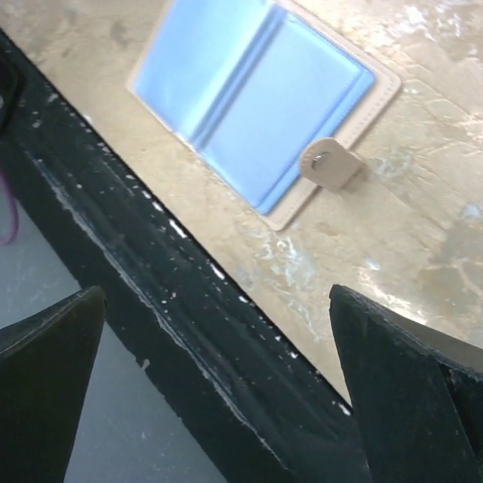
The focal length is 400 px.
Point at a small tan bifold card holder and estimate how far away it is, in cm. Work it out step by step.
Location: (265, 91)
Endpoints: (199, 154), (323, 23)
Apparent span = √((323 − 199)² + (154 − 23)²) = 180 px
Physical span ≈ 10.2 cm
Distance from the camera = focal length × physical span / apparent span = 400 × 10.2 / 180 = 22.7 cm
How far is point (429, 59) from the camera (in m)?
0.19
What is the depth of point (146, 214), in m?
0.29
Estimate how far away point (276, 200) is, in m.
0.24
